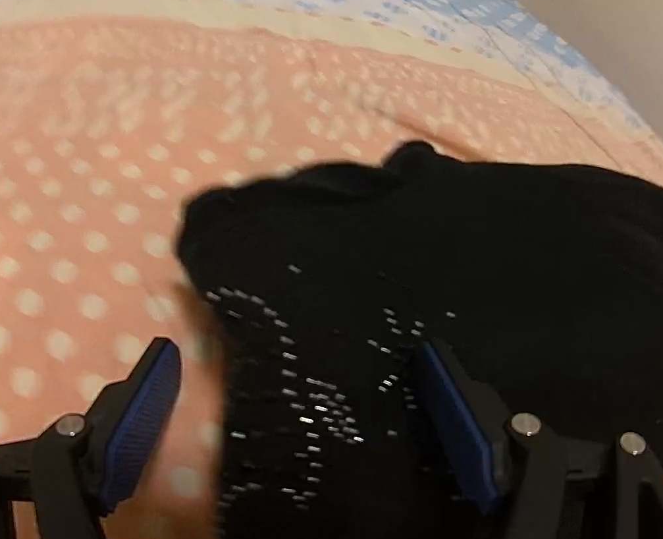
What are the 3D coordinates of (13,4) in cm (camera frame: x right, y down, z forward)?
(-29.2, -24.3, 22.5)

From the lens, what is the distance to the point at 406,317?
122 mm

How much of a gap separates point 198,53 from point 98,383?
0.22 m

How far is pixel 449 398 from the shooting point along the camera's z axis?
3.55 inches

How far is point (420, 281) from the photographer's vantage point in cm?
12.9

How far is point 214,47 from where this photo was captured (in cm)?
24.0

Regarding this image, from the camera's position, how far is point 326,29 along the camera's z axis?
302 mm

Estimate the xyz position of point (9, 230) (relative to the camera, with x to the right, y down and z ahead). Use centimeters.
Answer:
(-13.0, -1.3, 12.5)

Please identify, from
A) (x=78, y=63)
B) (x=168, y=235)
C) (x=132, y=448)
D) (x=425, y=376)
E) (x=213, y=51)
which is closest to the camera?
(x=132, y=448)

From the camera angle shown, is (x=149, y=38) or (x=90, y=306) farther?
(x=149, y=38)

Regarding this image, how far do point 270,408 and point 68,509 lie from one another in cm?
6.2

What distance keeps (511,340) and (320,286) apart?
0.215 ft

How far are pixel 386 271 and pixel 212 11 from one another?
0.931 ft

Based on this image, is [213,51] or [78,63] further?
[213,51]

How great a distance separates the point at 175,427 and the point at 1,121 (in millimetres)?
187

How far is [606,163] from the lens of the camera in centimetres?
29.3

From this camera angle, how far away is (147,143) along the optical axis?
0.17 m

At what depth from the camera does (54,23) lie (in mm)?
218

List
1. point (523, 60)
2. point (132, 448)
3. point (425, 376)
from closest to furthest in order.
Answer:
point (132, 448), point (425, 376), point (523, 60)

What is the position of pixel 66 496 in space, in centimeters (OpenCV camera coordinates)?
(-4.4, 4.0, 5.0)

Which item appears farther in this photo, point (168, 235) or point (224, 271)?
point (168, 235)

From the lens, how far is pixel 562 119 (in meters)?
0.33

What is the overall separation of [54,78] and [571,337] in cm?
29.4
